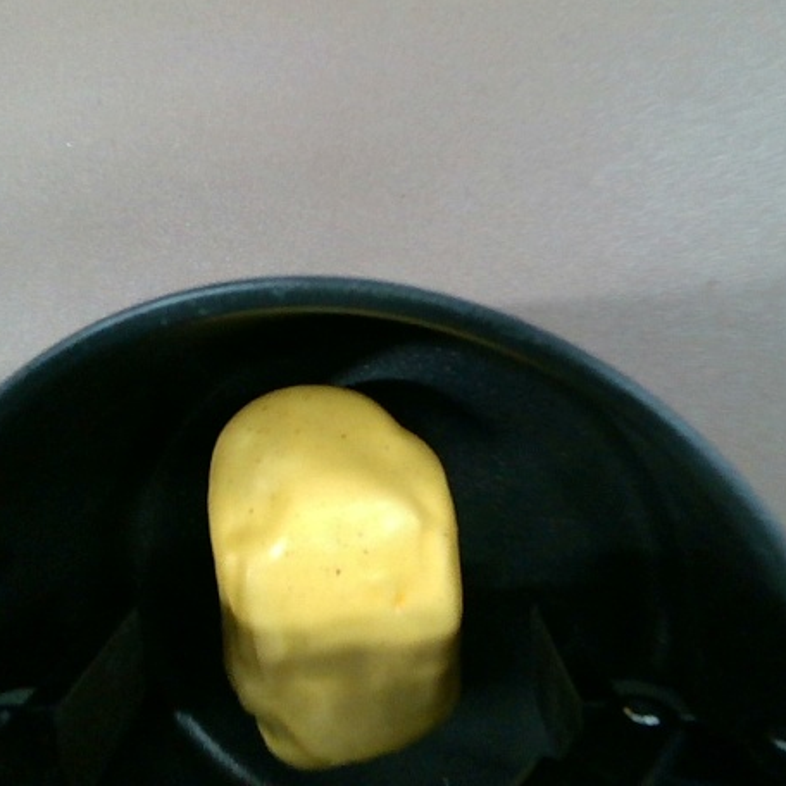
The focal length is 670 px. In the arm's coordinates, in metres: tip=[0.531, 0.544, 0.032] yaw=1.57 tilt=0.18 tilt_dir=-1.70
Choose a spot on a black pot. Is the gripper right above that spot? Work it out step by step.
Black pot: at (640, 604)
Where the gripper would land: (337, 617)
Error right in the image ≈ 0.075 m
Error up in the image ≈ -0.001 m
Image right, in the arm's axes = (cos(yaw), sin(yaw)) = (cos(1.57), sin(1.57)) = (0.001, 1.000)
Image up, in the arm's axes = (-sin(yaw), cos(yaw)) = (-1.000, 0.001)
Move = error right × image right + error up × image up = 0.075 × (0.001, 1.000) + (-0.001) × (-1.000, 0.001) = (0.001, 0.075) m
Goal = tip + move = (0.531, 0.544) + (0.001, 0.075) = (0.532, 0.619) m
Distance to move = √(0.001² + 0.075²) = 0.075 m
Lined up (within 0.02 m)? 0.075 ≥ 0.02, so no
